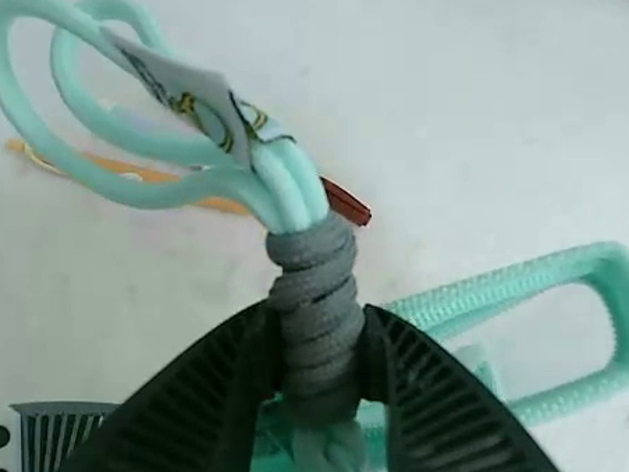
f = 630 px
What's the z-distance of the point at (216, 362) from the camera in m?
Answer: It's about 0.116 m away.
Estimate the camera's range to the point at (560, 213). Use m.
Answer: 0.354 m, roughly.
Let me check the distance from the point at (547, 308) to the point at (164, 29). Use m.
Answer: My estimate is 0.270 m.
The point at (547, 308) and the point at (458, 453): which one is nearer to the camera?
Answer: The point at (458, 453) sits closer.
